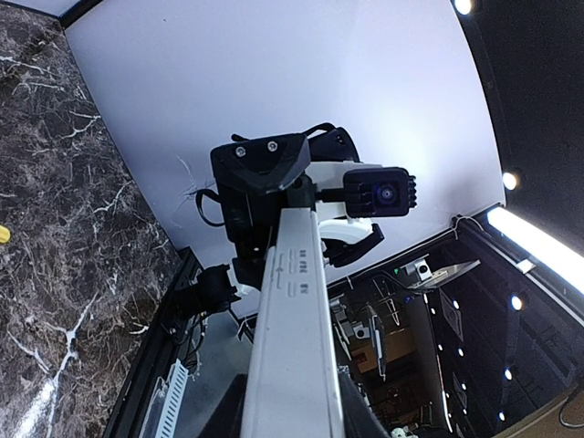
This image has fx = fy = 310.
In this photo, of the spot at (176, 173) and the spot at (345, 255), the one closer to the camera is the spot at (345, 255).
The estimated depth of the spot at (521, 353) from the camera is 3.131 meters.
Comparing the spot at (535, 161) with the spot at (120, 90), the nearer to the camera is the spot at (120, 90).
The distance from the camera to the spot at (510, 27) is 1.563 meters.
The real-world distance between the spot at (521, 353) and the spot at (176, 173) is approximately 4.637 meters.
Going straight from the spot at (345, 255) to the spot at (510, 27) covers 2.347 meters.
